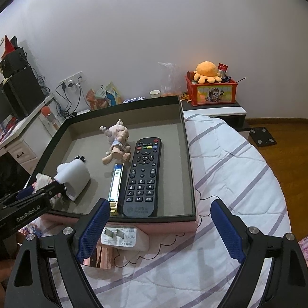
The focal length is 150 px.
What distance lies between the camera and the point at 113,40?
776mm

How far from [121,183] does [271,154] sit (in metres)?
1.340

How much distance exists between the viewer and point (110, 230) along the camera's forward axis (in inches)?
5.19

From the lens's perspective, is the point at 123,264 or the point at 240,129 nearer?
the point at 123,264

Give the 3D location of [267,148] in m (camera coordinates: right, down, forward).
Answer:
(1.039, -0.071, 1.046)

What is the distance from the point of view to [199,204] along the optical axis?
0.177m

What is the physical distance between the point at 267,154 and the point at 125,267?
1.359 metres

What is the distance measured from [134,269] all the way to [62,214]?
0.112 metres

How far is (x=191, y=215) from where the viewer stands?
11.7 cm

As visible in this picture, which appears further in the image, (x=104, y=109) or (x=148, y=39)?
(x=148, y=39)

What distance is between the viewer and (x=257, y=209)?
0.148 m

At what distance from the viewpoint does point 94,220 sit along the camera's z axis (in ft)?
0.270

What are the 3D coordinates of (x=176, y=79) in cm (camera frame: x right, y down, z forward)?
(15.8, -53.9, 95.7)

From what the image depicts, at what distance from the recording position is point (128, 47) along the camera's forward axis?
0.825m

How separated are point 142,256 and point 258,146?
134.8cm

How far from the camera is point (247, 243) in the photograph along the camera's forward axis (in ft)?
0.185

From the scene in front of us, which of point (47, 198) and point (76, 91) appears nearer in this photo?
point (47, 198)
